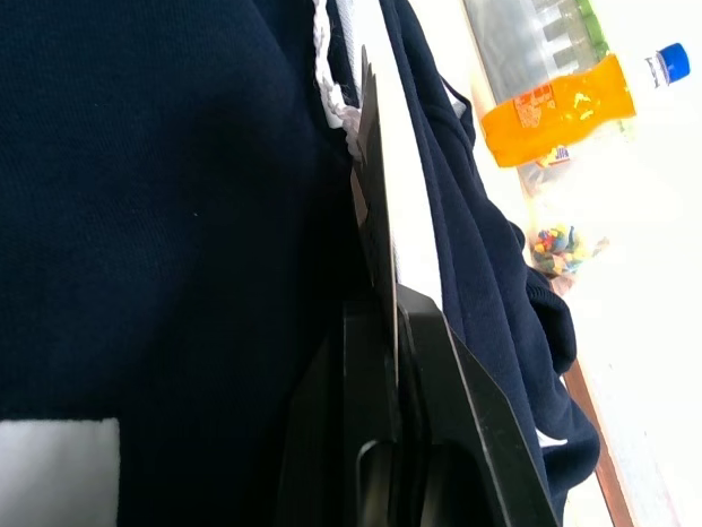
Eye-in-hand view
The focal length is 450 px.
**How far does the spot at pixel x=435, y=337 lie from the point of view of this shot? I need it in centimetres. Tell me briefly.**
7.1 cm.

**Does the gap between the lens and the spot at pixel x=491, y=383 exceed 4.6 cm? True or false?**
true

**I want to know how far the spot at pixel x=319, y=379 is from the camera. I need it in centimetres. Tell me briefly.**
6.6 cm or so.

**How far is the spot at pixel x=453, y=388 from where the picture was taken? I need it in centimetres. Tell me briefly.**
Depth: 6.4 cm.

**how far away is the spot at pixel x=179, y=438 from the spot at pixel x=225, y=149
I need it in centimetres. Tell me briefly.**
Approximately 5.9 cm.

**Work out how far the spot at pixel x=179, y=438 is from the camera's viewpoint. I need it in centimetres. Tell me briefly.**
It's roughly 7.5 cm from the lens.

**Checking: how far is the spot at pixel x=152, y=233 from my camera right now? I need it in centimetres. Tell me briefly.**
Approximately 8.1 cm.

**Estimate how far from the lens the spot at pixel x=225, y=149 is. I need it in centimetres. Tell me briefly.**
Approximately 9.7 cm.

